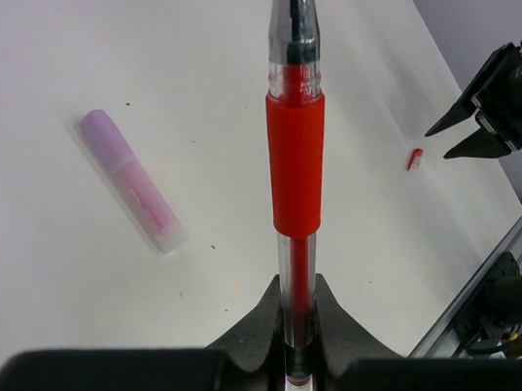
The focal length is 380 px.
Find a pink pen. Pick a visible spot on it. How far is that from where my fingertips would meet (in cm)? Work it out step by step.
Where the fingertips would meet: pixel (297, 283), depth ≈ 14.9 cm
Pink pen: pixel (114, 153), depth ≈ 28.1 cm
Forward = object depth − fingertip depth = 28.1 − 14.9 = 13.2 cm
Right of the fingertips ≈ -13.8 cm
Down from the fingertips ≈ -8.0 cm
Total distance = √(forward² + right² + down²) = √(13.2² + (-13.8)² + (-8.0)²) = 20.7 cm
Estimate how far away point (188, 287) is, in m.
0.301
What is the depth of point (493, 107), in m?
0.405
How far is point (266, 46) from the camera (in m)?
0.421
